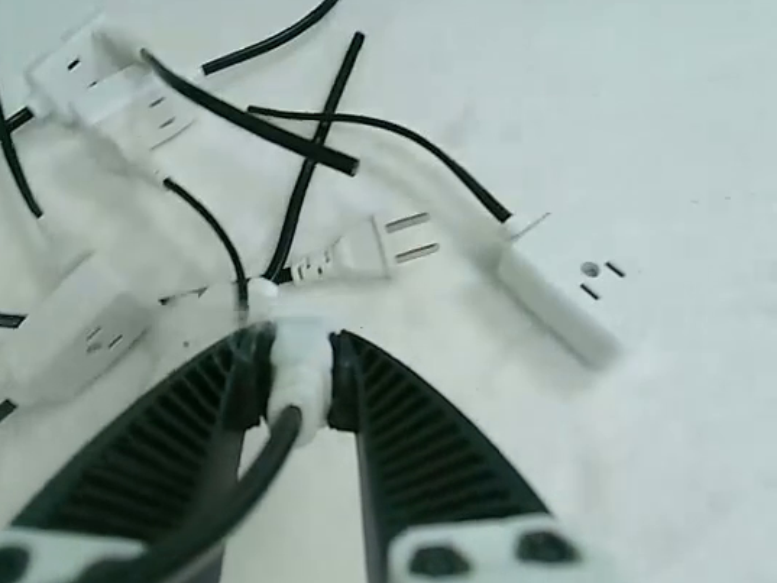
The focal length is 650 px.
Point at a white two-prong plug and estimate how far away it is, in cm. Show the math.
Position in the image: (566, 279)
Edge pixels: (508, 224), (628, 332)
Span in pixels = √((628 - 508)² + (332 - 224)²) = 161 px
Physical span ≈ 5.1 cm
Distance from the camera = focal length · physical span / span in pixels = 650 · 5.1 / 161 = 20.6 cm
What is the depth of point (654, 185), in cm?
24.0
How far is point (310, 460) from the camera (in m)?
0.209
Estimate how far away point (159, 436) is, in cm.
9.8
